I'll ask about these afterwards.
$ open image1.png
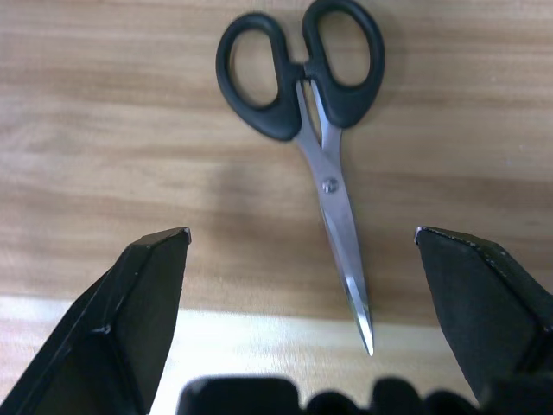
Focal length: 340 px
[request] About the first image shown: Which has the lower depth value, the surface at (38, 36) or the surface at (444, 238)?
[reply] The surface at (444, 238)
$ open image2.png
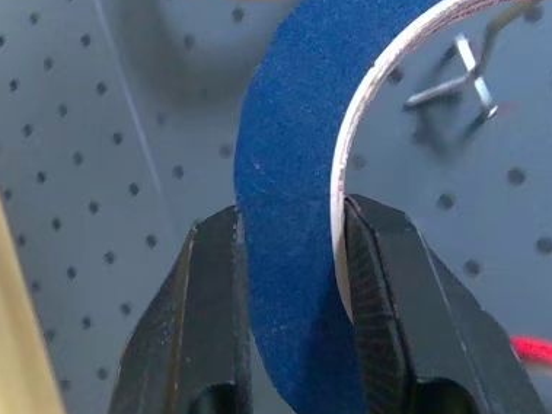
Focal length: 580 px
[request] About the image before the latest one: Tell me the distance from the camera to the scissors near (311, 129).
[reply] ~5.3 inches
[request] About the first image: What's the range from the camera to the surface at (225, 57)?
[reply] ~5.4 inches
